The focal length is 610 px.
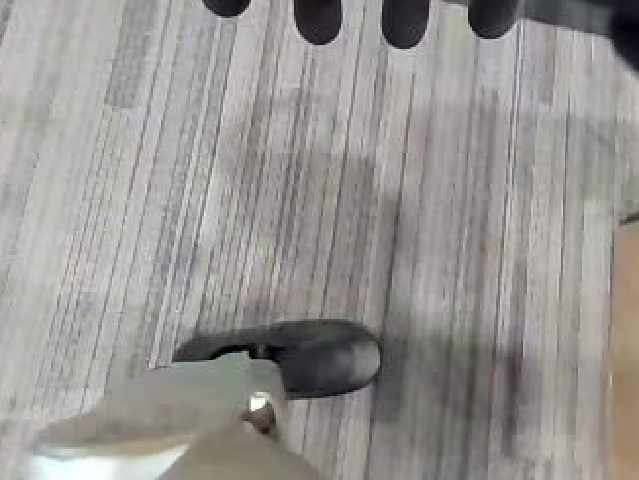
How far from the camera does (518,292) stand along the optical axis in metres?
0.608

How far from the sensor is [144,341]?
57.8 centimetres

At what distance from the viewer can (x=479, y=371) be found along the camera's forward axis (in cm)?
60.1

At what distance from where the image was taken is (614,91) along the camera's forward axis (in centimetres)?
62.7

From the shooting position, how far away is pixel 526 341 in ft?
1.980

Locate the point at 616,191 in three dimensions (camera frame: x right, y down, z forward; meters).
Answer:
(0.309, -0.051, 0.618)

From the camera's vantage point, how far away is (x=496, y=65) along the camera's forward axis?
24.64 inches

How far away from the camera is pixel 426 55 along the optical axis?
623 millimetres

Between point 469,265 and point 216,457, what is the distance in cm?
40.1

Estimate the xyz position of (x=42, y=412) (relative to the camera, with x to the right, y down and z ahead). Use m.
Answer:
(-0.238, 0.147, 0.565)

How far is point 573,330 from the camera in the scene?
1.984 feet

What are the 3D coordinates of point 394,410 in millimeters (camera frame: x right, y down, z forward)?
(73, 161, 595)

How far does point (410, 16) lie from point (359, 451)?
0.483 meters

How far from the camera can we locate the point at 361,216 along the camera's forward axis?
60.7 cm

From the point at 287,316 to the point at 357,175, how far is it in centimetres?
15.4

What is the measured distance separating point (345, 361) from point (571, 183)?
0.296 m

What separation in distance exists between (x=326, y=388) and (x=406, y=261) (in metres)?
0.145

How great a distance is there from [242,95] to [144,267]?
0.624ft
